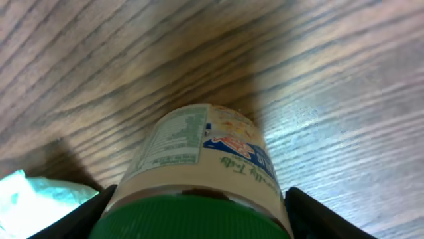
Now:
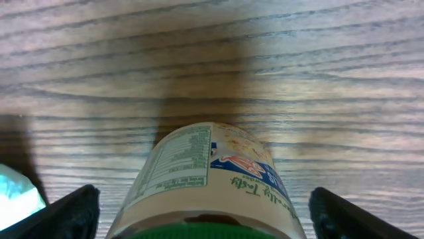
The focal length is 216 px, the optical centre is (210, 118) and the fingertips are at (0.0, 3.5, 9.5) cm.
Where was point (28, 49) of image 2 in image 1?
[33, 82]
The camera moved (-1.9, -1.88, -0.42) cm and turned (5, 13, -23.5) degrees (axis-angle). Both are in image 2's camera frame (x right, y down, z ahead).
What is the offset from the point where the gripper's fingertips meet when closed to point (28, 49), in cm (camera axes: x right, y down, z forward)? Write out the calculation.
In image 1: (33, 82)
Lens distortion: small
Without the rotation = (33, 82) rotated by (-5, -13, 23.5) degrees = (-26, 2)
Disparity in x = -26 - 28 = -54 px
Pixels from centre = -26 - 210 = -236 px
Depth = (focal length * move right - pixels from centre * move ahead) / disparity = (216 * (-1.9) - (-236) * (-0.42)) / (-54) = (-410.4 - 99.12) / (-54) = -509.52 / (-54) = 9.4 cm
Right of the camera: about -8.1 cm
Down from the camera: about -3.0 cm
From the fingertips = (right, down, depth) - fingertips = (-8.1, -3.0, 9.4) - (0.0, 3.5, 9.5) = (-8.1, -6.5, -0.1) cm
Between the fingers? no
